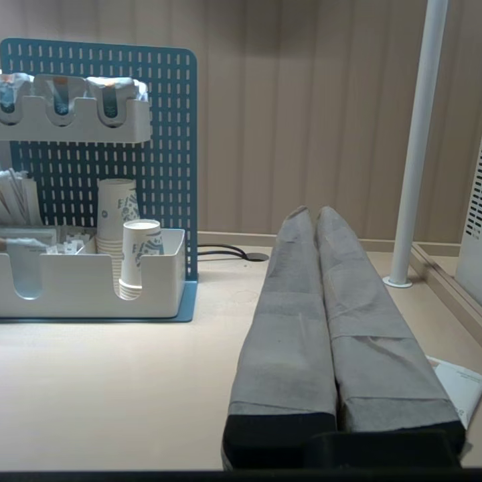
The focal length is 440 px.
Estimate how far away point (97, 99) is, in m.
0.59
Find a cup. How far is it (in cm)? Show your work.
Position in the image: (143, 233)
Endpoints: (122, 251), (163, 254)
Size in the image = √((163 - 122)² + (254 - 251)²) = 41 px
Physical size ≈ 5.7 cm
Distance from the camera = focal length · physical size / size in the image = 440 · 5.7 / 41 = 61.2 cm
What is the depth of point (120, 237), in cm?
67.3
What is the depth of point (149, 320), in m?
0.65
